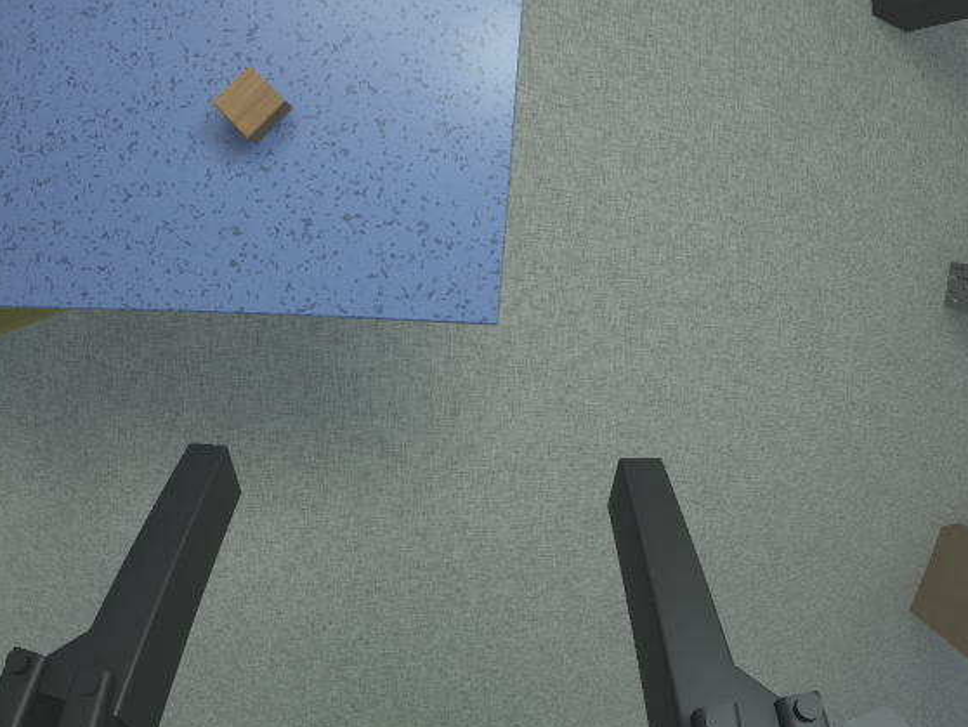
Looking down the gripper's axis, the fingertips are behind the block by 23.8 cm.
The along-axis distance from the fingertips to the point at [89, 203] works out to 23.3 cm.
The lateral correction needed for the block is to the left.
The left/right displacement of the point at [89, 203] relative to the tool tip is 23.7 cm to the left.
